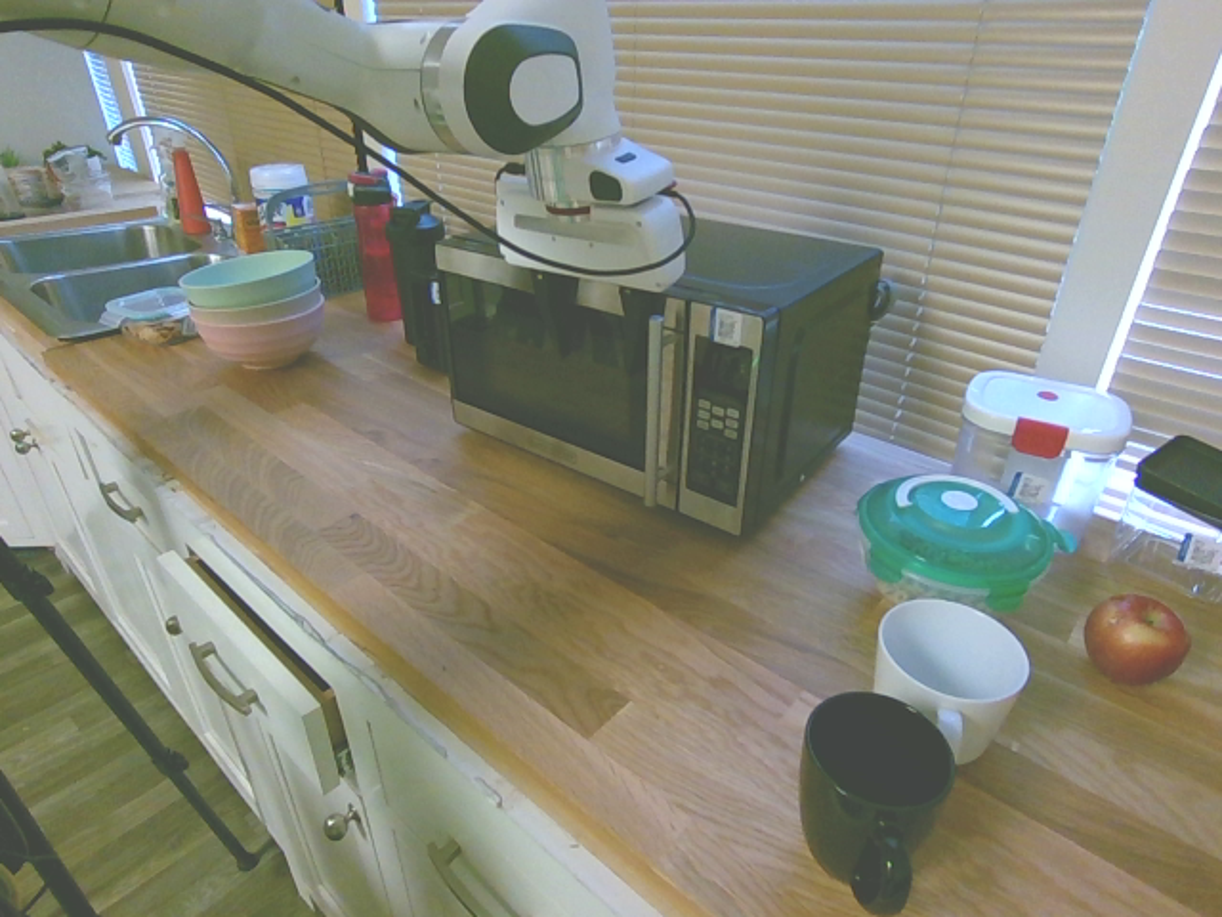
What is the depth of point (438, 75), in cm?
53.2
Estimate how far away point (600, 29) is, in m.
0.585
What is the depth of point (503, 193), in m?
0.717
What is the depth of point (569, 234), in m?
0.691
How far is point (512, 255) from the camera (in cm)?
75.2
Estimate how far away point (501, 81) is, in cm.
52.0
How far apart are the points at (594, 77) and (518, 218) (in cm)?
16.5
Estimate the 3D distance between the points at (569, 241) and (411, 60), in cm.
20.2
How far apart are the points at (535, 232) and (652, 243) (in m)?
0.139
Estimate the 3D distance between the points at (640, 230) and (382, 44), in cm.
23.9
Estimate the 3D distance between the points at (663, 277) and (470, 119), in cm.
20.4
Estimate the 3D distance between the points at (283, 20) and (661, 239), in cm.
31.0
